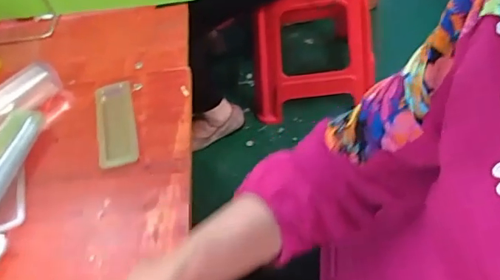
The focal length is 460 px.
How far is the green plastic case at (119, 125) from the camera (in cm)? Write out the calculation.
Edges: (113, 83), (120, 166)
Real span ≈ 10.5 cm
Span in pixels = √((120 - 113)² + (166 - 83)²) = 83 px
Depth = focal length · real span / span in pixels = 460 · 10.5 / 83 = 58.2 cm
